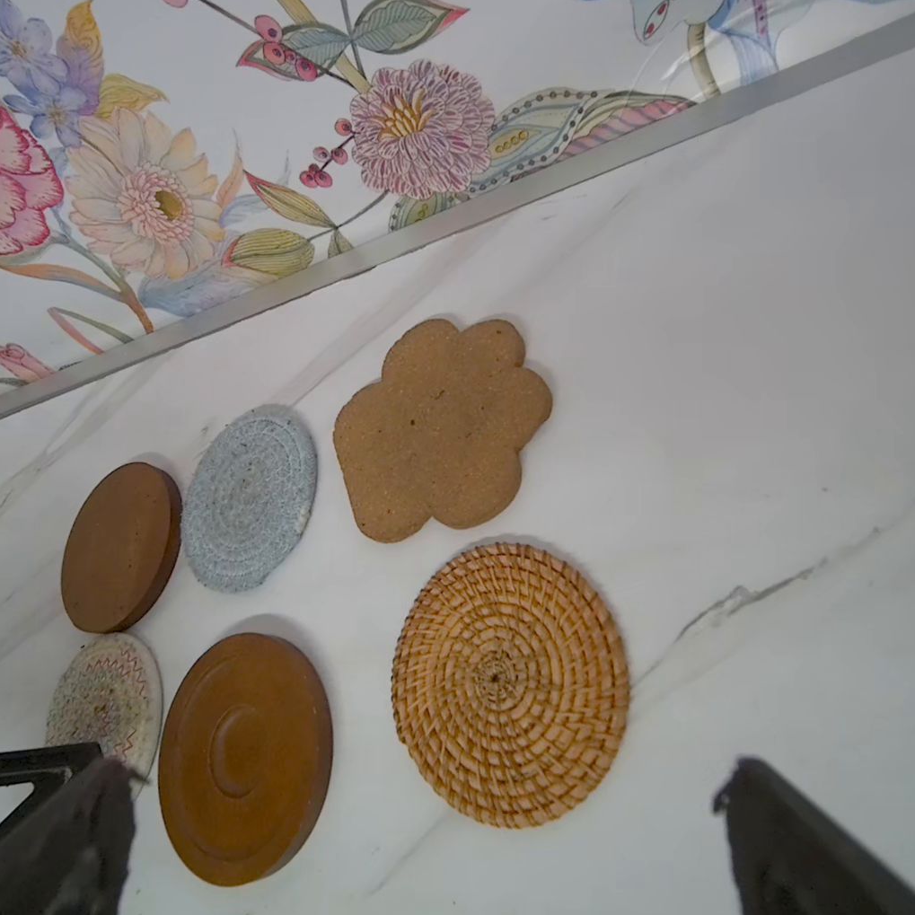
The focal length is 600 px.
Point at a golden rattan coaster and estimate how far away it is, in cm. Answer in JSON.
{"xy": [512, 672], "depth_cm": 25.6}
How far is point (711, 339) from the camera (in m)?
0.268
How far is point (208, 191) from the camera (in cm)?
40.1
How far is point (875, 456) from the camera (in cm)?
22.4
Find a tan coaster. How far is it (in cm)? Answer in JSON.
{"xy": [435, 428], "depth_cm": 31.5}
